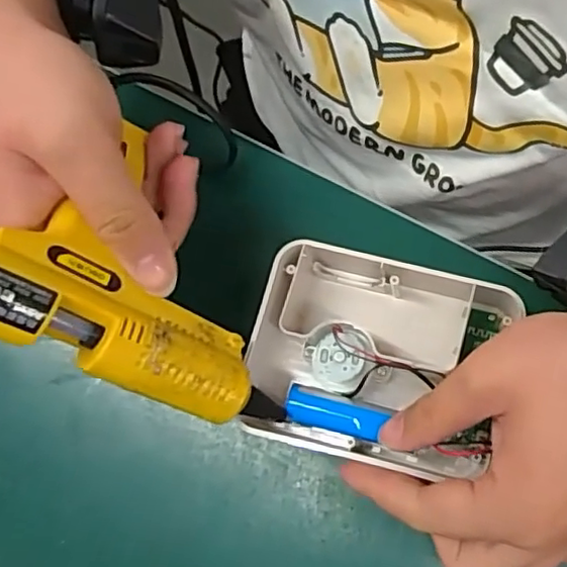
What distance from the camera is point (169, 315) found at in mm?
283

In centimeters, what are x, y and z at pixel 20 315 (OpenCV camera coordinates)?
(-8.8, 1.2, 24.0)

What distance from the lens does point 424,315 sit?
0.334 m

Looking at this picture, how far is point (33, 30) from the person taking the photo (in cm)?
27.1

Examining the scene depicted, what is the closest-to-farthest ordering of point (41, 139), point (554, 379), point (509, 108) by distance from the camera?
1. point (554, 379)
2. point (41, 139)
3. point (509, 108)

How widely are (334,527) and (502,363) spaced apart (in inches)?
5.42

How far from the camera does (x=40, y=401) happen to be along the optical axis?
0.374 meters

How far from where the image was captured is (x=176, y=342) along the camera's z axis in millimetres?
269

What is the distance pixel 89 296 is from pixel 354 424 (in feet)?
0.431

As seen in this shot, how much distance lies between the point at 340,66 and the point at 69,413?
244mm

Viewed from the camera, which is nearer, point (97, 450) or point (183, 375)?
point (183, 375)

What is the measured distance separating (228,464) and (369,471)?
91 mm

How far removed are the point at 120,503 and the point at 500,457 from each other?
20.7cm

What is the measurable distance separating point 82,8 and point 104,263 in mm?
121

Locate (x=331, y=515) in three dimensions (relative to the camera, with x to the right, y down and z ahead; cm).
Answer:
(2.6, 12.0, 31.9)

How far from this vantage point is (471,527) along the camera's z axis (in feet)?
0.755

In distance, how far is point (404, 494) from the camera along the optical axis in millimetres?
259

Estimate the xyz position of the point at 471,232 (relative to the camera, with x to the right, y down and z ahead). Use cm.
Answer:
(13.2, -3.5, 42.0)

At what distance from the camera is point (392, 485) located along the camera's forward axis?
0.265 meters

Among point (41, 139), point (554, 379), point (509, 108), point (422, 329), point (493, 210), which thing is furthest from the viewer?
point (493, 210)

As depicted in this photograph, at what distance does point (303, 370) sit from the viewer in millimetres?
337

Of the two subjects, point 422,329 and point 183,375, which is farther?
point 422,329

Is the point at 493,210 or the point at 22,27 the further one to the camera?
the point at 493,210
